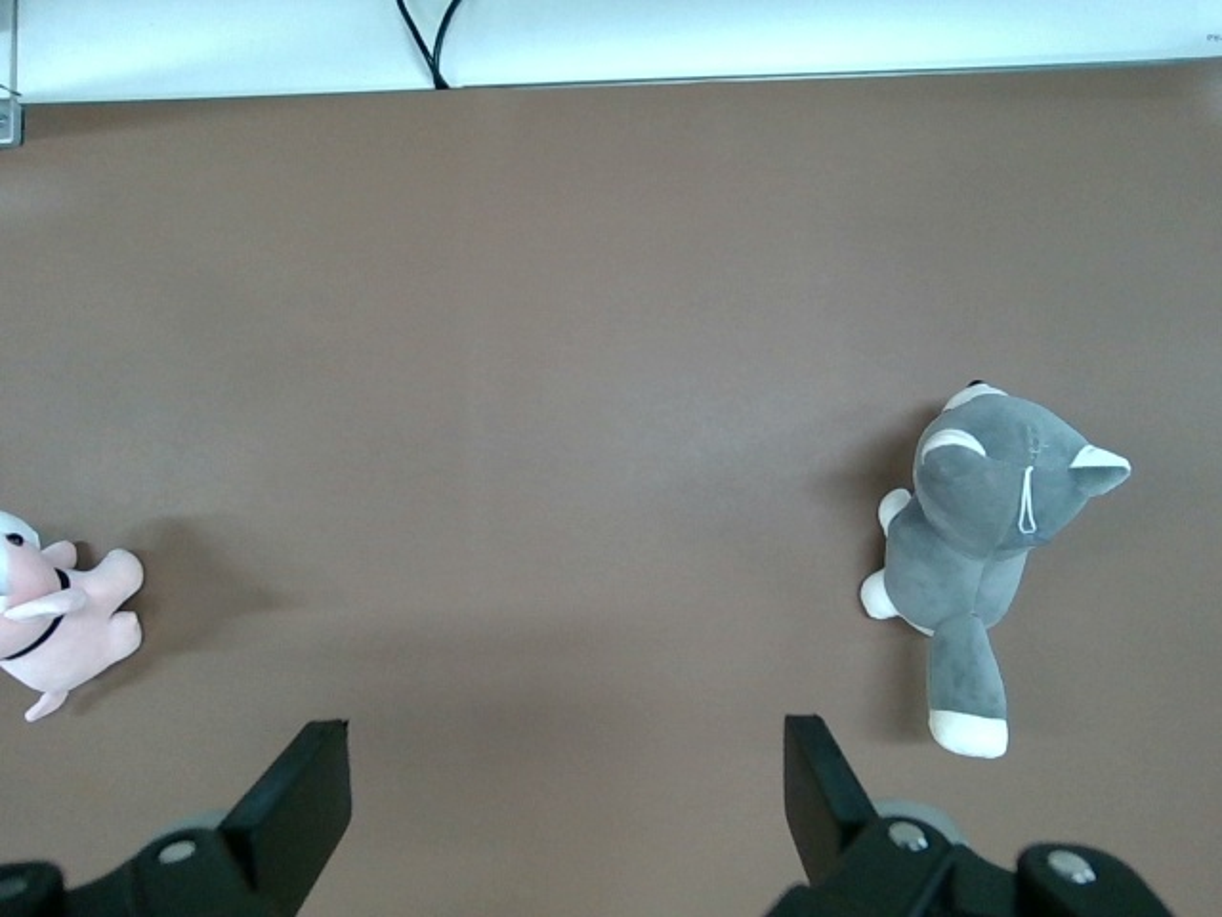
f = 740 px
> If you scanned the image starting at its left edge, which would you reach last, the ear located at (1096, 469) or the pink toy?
the ear
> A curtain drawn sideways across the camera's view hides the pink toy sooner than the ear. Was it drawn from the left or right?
left
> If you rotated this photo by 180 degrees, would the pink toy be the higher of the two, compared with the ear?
yes
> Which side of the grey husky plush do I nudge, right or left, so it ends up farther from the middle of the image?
left
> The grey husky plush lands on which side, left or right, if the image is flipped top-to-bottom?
right
